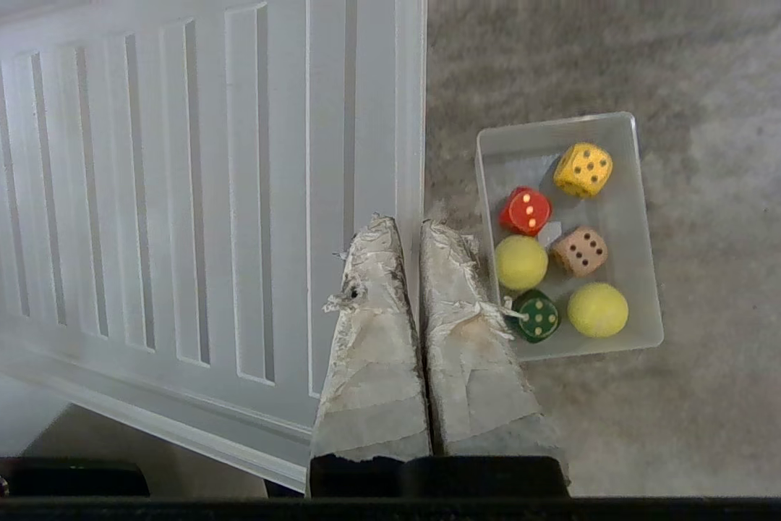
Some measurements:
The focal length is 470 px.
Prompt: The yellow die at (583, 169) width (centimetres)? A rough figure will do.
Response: Roughly 6 centimetres.

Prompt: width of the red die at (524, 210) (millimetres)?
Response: Close to 52 millimetres.

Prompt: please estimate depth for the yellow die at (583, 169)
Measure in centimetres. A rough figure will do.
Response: Roughly 55 centimetres.

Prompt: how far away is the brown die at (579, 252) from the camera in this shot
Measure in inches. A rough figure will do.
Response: Looks like 22 inches.

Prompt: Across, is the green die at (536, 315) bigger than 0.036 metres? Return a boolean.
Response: true

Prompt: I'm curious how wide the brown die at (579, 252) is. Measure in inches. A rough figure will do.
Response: Looks like 2 inches.

